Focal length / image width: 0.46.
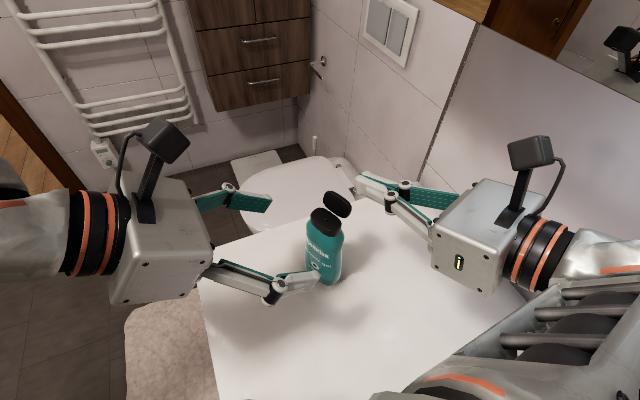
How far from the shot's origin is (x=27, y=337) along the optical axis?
123.9 centimetres

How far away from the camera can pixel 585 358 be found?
0.410 feet

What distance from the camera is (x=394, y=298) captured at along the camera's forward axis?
0.52 m

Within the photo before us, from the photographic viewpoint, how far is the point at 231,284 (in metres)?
0.28

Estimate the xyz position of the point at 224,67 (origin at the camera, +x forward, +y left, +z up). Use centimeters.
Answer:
(131.2, 40.9, 56.7)

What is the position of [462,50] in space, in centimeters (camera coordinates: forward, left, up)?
(68.6, -31.9, 33.5)

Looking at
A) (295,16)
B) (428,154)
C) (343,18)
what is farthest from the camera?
(295,16)

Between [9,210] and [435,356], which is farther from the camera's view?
[435,356]

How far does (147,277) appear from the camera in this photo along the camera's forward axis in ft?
0.73

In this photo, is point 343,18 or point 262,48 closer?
point 343,18

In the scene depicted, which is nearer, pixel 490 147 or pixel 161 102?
pixel 490 147

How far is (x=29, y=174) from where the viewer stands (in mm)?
1835

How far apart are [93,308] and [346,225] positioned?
4.328 ft

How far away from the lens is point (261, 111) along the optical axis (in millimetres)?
1814

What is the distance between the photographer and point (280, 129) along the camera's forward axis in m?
1.96

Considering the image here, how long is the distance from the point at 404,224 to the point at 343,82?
824mm

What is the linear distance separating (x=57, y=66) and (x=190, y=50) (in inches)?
20.82

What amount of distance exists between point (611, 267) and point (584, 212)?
0.771 feet

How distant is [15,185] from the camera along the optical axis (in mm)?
191

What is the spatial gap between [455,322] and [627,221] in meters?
0.26

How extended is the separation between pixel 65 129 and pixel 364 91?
1404 mm

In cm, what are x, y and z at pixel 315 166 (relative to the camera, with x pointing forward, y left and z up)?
(133.5, 2.0, 14.6)

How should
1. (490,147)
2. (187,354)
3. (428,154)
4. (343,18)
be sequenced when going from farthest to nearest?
(187,354) > (343,18) > (428,154) > (490,147)
